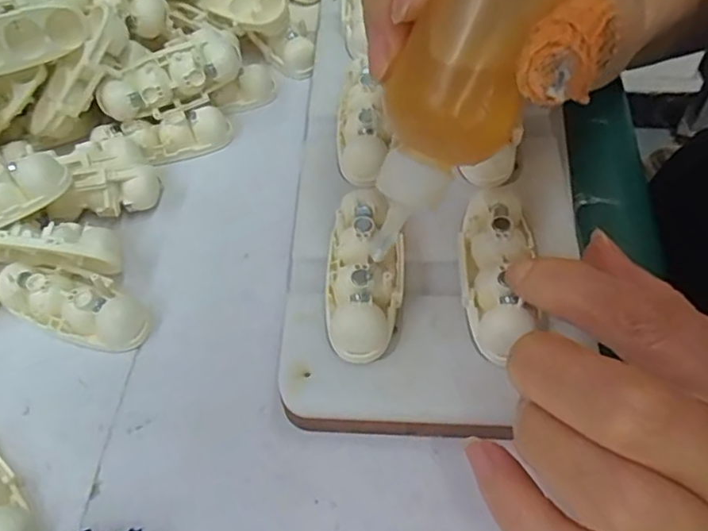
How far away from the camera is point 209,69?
27.4 cm

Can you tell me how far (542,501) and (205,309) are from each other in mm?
138

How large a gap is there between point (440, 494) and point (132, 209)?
16.3cm

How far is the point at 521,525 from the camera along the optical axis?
150 mm

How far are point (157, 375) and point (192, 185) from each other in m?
0.09

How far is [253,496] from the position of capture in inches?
7.74

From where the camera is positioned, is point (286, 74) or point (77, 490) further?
point (286, 74)

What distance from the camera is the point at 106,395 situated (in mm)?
218

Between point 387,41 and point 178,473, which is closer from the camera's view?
point 387,41

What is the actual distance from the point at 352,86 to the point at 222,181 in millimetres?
69

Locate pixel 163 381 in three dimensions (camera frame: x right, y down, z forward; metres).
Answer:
(-0.067, 0.041, 0.220)

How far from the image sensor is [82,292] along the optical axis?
8.91 inches

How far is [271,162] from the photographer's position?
10.97 inches

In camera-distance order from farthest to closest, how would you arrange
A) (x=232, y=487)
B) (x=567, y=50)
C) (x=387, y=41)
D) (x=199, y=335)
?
(x=199, y=335) > (x=232, y=487) > (x=387, y=41) > (x=567, y=50)

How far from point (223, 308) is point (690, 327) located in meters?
0.15

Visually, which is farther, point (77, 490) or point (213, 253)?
point (213, 253)

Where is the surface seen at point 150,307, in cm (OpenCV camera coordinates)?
(-7.8, 1.6, 23.8)

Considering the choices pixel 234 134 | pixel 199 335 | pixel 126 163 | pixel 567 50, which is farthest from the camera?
pixel 234 134

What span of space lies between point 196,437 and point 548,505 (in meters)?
0.11

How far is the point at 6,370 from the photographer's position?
0.744 feet

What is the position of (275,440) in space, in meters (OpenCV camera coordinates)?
(-0.026, 0.057, 0.207)

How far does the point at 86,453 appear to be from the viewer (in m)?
0.21

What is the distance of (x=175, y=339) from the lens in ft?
0.75
